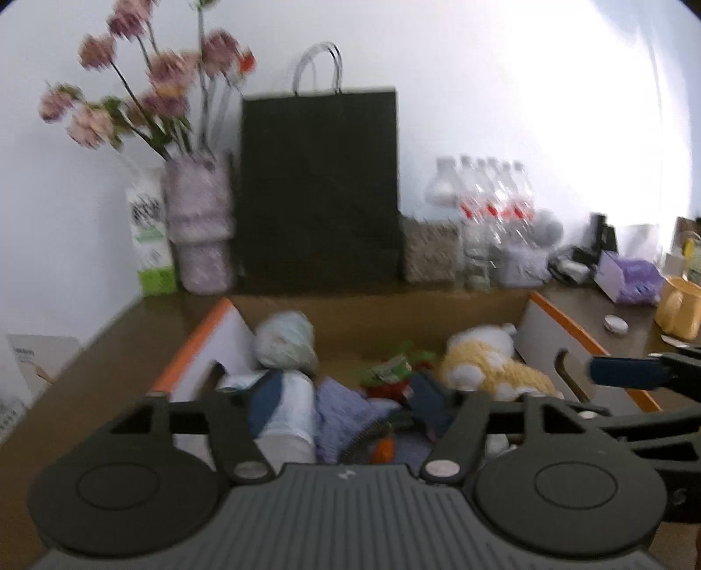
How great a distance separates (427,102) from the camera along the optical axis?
0.548m

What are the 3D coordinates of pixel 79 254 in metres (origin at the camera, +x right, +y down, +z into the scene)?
(-0.660, -0.096, 0.602)

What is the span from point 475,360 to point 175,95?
1.584 feet

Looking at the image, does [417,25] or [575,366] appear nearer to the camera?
[575,366]

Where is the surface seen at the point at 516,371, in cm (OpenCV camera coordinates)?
(13.0, 6.0, 22.3)

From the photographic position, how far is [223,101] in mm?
515

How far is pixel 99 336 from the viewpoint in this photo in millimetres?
391

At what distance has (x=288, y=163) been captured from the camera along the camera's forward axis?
481 millimetres

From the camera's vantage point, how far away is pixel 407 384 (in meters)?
0.252

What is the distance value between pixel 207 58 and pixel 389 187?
34.8 cm

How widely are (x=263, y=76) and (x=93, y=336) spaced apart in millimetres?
767

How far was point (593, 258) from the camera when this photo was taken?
23.55 inches

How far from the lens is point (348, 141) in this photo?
1.547 ft

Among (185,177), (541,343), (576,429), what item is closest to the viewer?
(576,429)

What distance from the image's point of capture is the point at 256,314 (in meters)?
0.333

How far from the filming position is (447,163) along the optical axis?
593 mm

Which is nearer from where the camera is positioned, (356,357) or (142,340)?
(356,357)

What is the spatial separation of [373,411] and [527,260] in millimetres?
461

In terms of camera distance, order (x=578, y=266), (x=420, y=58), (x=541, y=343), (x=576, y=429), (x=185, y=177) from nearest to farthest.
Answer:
(x=576, y=429) → (x=541, y=343) → (x=185, y=177) → (x=420, y=58) → (x=578, y=266)

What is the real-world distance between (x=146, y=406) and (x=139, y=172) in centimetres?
58.6

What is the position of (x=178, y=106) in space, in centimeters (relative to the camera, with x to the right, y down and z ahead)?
(-24.2, -26.6, 36.5)

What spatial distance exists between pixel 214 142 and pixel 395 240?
390 millimetres

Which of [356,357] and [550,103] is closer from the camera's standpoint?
[356,357]
